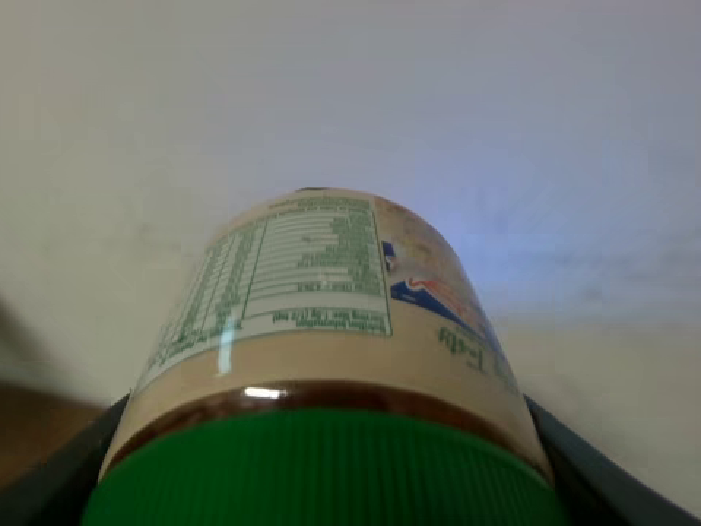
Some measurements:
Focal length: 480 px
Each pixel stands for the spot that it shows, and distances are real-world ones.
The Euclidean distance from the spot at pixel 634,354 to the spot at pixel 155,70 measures 0.260 metres.
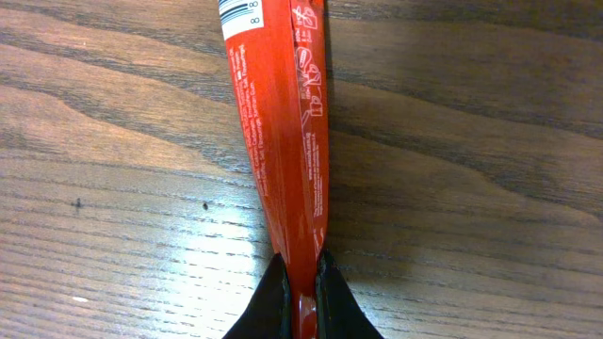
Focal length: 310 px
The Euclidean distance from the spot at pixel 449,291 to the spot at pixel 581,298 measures 0.037 metres.
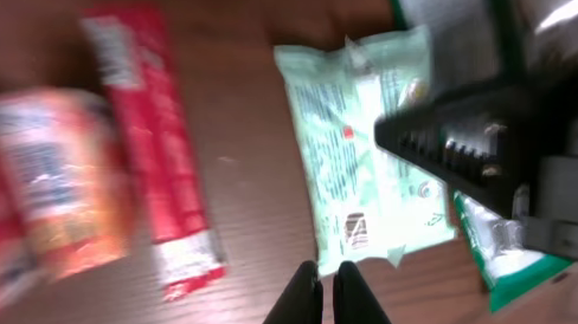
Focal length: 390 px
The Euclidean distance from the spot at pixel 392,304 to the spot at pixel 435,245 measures 0.049 metres.
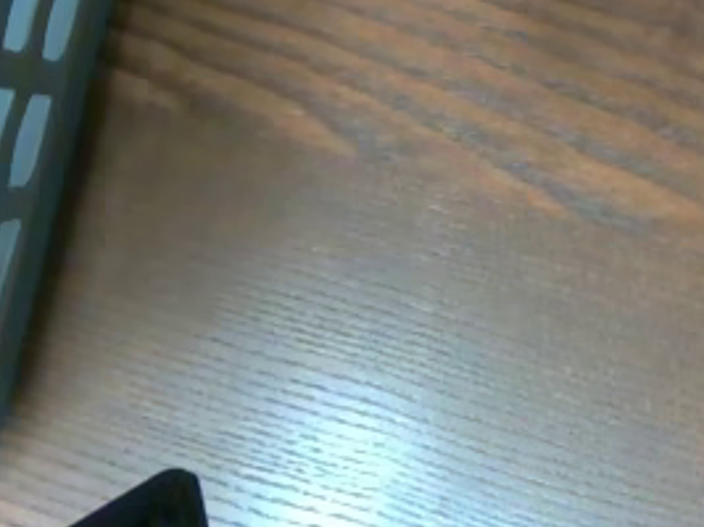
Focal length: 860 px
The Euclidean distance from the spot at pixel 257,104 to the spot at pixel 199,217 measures 0.043 metres.
